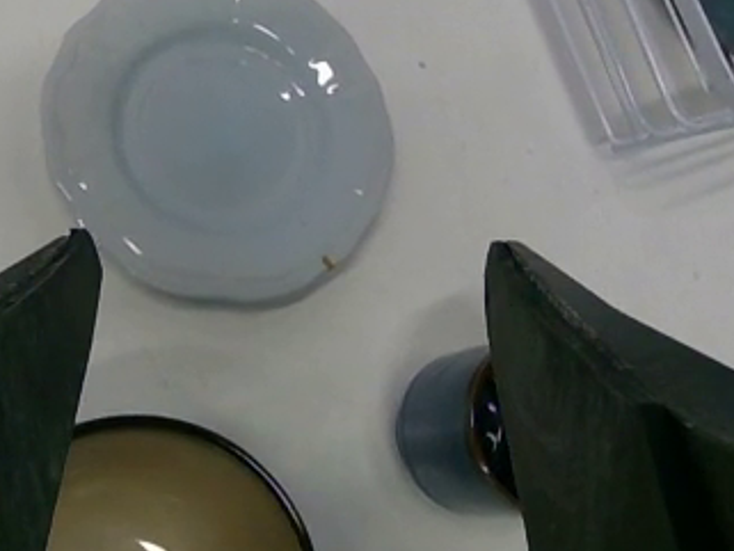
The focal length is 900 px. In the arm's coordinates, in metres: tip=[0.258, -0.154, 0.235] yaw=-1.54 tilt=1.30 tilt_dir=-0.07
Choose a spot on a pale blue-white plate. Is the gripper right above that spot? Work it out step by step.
Pale blue-white plate: at (218, 133)
Going straight down, the gripper lands at: (110, 404)
Offset right in the picture: about 0.034 m
Offset up in the picture: about 0.114 m
Picture right, in the arm's axes = (cos(yaw), sin(yaw)) = (cos(-1.54), sin(-1.54)) = (0.031, -1.000)
Picture up, in the arm's axes = (-sin(yaw), cos(yaw)) = (1.000, 0.031)
Move = offset right * picture right + offset up * picture up = 0.034 * (0.031, -1.000) + 0.114 * (1.000, 0.031) = (0.115, -0.030) m
Goal = tip + move = (0.258, -0.154) + (0.115, -0.030) = (0.373, -0.184) m
Length of the move = sqrt(0.115^2 + (-0.030)^2) = 0.119 m
Lined up (within 0.02 m)? 0.119 >= 0.02, so no
